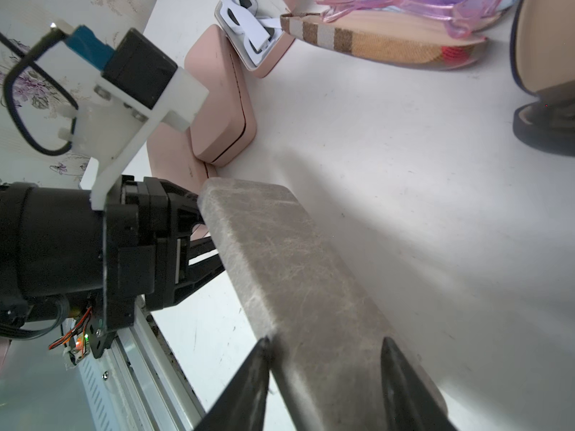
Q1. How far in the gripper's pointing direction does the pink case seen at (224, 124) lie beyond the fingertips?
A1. 18.6 centimeters

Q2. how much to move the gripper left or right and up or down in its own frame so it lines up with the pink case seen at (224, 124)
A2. left 9.6 centimeters / up 5.6 centimeters

